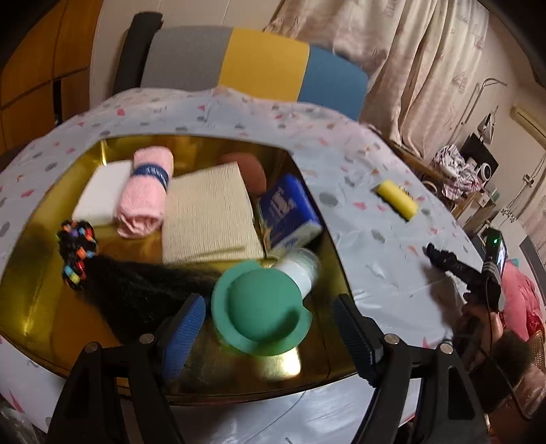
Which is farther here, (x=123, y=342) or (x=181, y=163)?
(x=181, y=163)

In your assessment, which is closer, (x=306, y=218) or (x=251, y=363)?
(x=251, y=363)

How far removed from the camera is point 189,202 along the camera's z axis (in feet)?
0.628

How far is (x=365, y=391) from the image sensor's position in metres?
0.134

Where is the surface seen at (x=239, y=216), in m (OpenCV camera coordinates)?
(-0.027, -0.021, 0.192)

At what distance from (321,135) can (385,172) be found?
9.22 inches

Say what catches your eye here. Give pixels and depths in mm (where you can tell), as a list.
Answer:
- blue packet (289,215): 184 mm
- green-capped bottle (262,304): 133 mm
- black hairpiece (147,290): 120 mm
- gold tray (31,307)

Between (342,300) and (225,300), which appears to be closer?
(342,300)

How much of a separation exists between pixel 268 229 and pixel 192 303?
115 mm

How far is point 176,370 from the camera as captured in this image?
0.068 meters

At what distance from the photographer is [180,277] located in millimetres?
140

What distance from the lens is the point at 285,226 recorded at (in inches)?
7.20

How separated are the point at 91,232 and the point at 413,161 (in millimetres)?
1304

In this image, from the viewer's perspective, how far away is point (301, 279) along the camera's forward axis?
0.152 metres

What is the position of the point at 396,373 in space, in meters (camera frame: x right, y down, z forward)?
(0.043, 0.045, 0.050)

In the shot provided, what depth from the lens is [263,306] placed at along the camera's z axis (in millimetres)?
133

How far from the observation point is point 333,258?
0.157 meters

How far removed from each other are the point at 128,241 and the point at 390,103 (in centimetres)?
137.9
